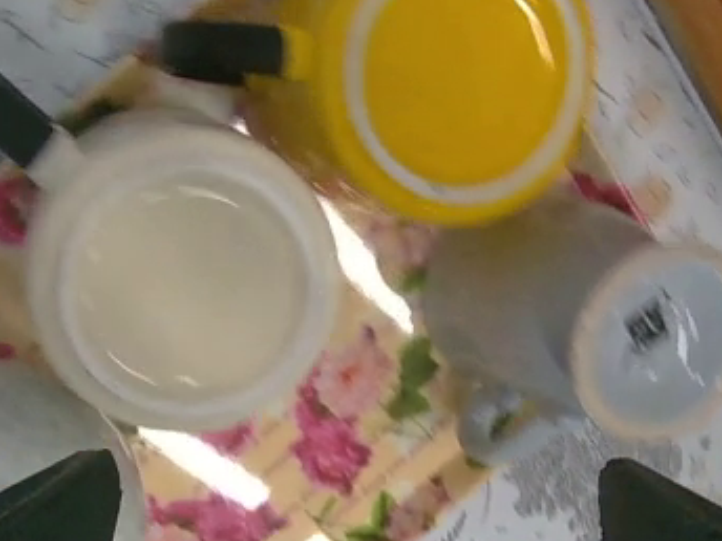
Quick one: tapping the yellow mug @ (418, 72) to move it farther from the black handle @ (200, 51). right or left side, as seen in the image?
a) left b) right
a) left
Which word wrongly describes where the black handle is relative to the white mug @ (574, 315), right or left?
a) right b) left
a) right
Scanning the photo from top to bottom, do you reach the white mug @ (574, 315) before the yellow mug @ (418, 72)?
a) no b) yes
a) no
After img = np.flipud(img), which side of the yellow mug @ (418, 72) is the white mug @ (574, 315) on, right or left?
a) left b) right
b) right
